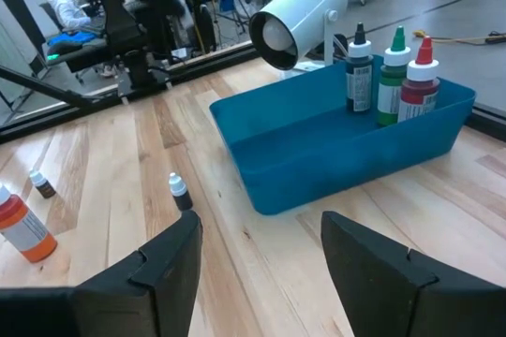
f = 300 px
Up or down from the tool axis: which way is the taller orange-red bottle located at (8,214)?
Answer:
Down.
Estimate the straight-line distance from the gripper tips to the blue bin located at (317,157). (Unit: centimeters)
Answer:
19.2 cm.
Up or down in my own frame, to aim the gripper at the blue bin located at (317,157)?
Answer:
Down.
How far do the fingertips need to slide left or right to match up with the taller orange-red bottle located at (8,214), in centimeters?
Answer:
24.1 cm to the left.
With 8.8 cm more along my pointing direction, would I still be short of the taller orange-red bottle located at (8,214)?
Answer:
Yes.
